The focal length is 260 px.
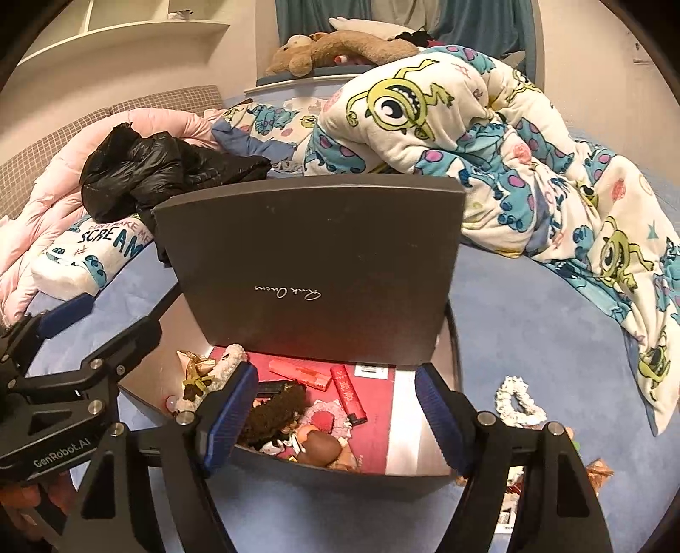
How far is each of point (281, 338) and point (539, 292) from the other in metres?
0.49

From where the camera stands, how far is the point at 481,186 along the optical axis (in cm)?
46.1

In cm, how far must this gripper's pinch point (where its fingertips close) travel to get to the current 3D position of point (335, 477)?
8.1

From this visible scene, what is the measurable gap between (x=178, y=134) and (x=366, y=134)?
37.43 inches

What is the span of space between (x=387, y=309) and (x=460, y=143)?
18.86 inches

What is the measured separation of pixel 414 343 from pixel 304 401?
134mm

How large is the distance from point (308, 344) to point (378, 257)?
0.469 ft

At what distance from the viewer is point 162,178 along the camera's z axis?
21.47 inches

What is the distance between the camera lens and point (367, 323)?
0.26m

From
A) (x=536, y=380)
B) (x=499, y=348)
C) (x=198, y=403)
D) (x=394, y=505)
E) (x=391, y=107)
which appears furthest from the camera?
(x=391, y=107)

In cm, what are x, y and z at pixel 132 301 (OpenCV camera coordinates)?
(-43.0, 1.7, 42.9)

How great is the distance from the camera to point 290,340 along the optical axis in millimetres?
303

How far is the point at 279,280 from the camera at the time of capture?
0.25 m

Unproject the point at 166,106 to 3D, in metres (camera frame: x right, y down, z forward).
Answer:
(-0.893, -0.993, 0.889)

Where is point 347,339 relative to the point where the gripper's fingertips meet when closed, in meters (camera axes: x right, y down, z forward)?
(0.013, 0.014, 0.155)

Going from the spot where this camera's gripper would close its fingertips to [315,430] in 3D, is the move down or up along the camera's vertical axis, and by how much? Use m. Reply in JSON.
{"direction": "down", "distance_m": 0.098}

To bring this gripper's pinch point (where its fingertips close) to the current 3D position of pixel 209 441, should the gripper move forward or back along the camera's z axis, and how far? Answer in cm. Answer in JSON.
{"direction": "back", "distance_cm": 6.5}

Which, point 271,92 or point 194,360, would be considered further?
point 271,92

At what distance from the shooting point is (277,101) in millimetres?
1120

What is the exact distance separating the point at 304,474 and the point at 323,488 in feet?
0.20

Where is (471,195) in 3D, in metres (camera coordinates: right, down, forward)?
(0.291, -0.209, 0.475)

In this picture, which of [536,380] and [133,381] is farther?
[536,380]

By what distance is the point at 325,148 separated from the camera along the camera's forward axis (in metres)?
0.59

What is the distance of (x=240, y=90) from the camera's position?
1143 millimetres

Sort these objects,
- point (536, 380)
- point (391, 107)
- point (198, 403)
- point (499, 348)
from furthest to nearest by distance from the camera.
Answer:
point (391, 107)
point (499, 348)
point (536, 380)
point (198, 403)

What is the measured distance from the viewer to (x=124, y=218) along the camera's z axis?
57.0 centimetres

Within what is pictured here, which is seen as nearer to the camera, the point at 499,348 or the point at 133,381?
the point at 133,381
